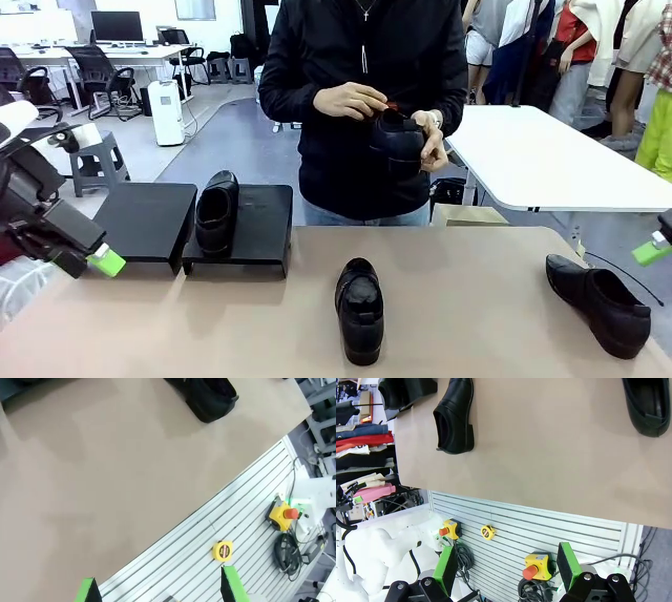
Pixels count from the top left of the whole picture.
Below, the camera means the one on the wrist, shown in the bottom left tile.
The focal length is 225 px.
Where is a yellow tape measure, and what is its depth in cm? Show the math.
Pixel: (223, 551)
Edge pixels: (222, 541), (222, 562)
Size in the image = 562 - 541 = 21 px
Actual size ~ 6.1 cm
Depth = focal length * actual size / size in the image = 225 * 6.1 / 21 = 65.4 cm
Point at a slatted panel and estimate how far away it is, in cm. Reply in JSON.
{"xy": [205, 541], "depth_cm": 62.7}
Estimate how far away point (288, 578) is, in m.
0.754
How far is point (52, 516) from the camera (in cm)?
36.3
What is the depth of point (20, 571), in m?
0.338
